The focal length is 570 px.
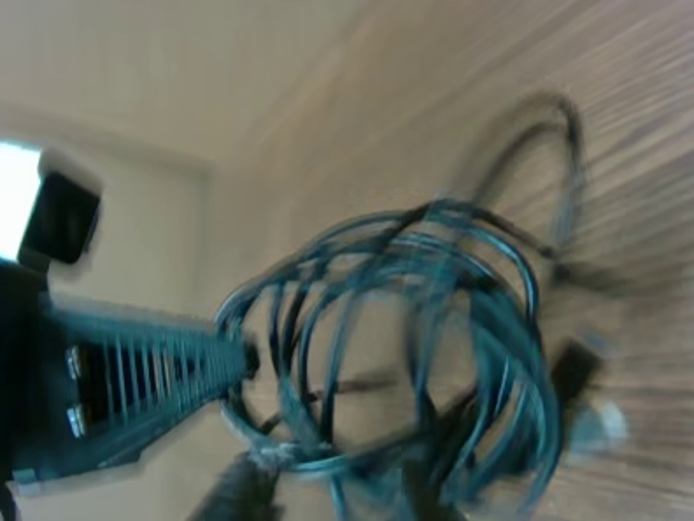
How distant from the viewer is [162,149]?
94.5 centimetres

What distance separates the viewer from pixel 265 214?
0.740 meters

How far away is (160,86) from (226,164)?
0.687 ft

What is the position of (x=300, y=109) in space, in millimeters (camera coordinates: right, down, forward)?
(-56, -183, 697)

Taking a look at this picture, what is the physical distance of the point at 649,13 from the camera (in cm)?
29.2

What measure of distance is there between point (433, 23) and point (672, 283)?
0.303 meters

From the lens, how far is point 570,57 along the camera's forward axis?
0.333m

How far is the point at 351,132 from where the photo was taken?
1.852ft

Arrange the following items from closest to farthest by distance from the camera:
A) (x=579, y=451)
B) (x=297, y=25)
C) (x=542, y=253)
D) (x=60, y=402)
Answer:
(x=60, y=402) < (x=579, y=451) < (x=542, y=253) < (x=297, y=25)

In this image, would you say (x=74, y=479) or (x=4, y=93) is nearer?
(x=74, y=479)

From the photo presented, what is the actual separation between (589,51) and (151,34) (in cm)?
50.8

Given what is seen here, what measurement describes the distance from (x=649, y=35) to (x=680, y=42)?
1.9cm

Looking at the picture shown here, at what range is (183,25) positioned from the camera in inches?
24.94

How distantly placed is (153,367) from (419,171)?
0.960 ft

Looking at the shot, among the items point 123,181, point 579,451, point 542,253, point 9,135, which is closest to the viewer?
point 579,451

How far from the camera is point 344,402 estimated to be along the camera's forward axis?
48.0cm

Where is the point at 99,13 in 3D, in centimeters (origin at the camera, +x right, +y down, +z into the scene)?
(-27.2, -27.1, 62.5)

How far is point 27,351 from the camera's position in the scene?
203 millimetres

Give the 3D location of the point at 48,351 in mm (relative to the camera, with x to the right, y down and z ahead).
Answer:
(-108, 33, 203)

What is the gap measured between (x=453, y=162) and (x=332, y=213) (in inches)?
7.18

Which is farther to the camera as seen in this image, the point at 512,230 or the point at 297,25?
the point at 297,25

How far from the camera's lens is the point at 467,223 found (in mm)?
383

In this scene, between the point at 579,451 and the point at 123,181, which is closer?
the point at 579,451
